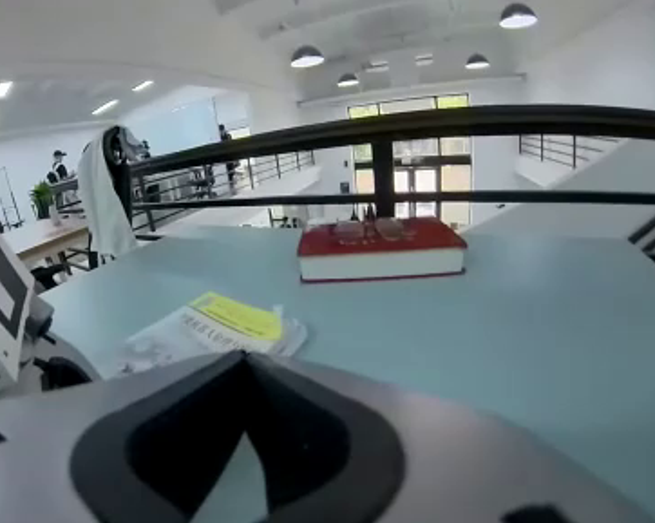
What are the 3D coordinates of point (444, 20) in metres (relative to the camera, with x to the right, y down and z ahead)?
(2.569, -4.470, 4.135)

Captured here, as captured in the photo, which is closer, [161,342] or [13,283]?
[13,283]

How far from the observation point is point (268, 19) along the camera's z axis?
11.958 ft

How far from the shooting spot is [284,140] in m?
0.770

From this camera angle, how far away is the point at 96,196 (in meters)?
0.714

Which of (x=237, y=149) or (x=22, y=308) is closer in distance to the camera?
(x=22, y=308)

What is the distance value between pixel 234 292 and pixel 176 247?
1.133ft

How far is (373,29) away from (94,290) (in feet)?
20.776

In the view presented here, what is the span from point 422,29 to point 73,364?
663.3 cm

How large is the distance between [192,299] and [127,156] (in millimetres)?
757

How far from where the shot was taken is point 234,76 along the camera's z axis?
3.910m

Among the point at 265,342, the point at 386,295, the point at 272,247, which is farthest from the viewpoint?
the point at 272,247

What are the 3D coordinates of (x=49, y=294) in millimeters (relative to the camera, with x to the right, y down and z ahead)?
(-618, 101, 425)

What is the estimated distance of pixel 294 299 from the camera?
41.7 centimetres

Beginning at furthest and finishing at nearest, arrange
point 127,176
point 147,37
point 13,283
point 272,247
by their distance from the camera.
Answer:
point 147,37 > point 127,176 > point 272,247 > point 13,283

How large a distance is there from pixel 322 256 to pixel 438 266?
184mm

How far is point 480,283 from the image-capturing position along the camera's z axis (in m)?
0.410

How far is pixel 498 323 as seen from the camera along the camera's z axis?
329 mm

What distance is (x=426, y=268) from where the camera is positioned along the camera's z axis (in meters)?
0.440

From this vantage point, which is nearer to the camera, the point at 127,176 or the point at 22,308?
the point at 22,308

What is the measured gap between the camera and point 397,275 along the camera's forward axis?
44.5 centimetres

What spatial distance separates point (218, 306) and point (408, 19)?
6.286 meters

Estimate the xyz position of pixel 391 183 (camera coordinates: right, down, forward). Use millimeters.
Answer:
(191, -220, 782)
